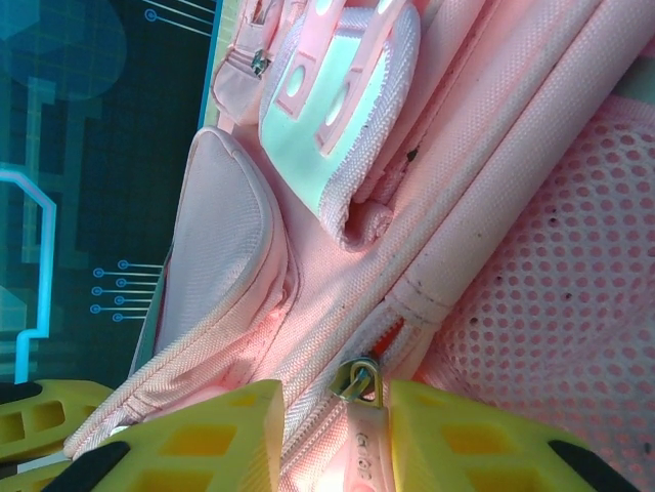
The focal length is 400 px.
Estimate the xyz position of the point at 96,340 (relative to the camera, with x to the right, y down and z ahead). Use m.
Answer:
(-0.451, 0.176, 0.771)

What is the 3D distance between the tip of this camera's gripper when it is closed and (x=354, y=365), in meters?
0.009

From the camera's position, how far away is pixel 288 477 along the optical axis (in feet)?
0.356

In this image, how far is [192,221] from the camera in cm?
22.6

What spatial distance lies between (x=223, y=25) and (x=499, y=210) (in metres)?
0.638

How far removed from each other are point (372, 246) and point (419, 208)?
16 mm

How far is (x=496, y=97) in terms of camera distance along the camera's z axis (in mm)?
87

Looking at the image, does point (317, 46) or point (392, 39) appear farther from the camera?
point (317, 46)

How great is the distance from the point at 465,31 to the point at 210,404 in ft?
0.341

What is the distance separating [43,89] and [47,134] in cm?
6.7

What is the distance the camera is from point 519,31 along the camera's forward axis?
8.6 centimetres

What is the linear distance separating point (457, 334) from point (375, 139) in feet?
0.170

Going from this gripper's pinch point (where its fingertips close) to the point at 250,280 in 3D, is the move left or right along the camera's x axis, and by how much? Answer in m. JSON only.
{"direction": "left", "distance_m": 0.026}

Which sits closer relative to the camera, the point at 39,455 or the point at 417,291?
the point at 417,291

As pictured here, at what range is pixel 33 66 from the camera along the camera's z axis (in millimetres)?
594

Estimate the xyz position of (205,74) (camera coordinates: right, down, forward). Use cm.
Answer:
(-22.0, -31.2, 70.8)

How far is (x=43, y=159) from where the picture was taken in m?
0.637

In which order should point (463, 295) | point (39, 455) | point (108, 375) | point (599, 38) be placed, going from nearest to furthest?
1. point (599, 38)
2. point (463, 295)
3. point (39, 455)
4. point (108, 375)

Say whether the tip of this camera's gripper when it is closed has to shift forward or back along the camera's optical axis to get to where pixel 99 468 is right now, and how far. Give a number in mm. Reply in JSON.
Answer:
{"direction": "back", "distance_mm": 36}

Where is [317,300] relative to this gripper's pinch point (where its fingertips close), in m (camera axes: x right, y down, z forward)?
(-0.005, -0.020, 0.024)

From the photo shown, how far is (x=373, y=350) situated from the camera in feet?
0.314

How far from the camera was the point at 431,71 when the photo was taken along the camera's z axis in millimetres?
102

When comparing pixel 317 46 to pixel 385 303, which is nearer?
pixel 385 303

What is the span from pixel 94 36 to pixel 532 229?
743 mm

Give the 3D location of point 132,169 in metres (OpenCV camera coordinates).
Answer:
(-0.348, -0.142, 0.705)

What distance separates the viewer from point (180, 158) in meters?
0.737

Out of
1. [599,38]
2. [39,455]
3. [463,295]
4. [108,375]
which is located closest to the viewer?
[599,38]
